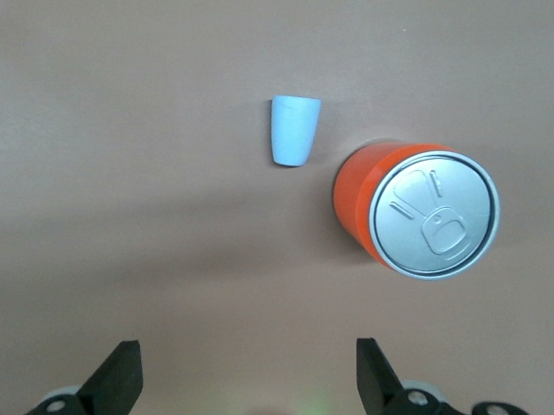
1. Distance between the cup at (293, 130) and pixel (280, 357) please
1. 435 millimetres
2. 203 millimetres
1
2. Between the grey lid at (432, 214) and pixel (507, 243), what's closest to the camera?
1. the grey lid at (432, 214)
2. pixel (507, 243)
1
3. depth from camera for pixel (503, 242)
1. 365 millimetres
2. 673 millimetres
2
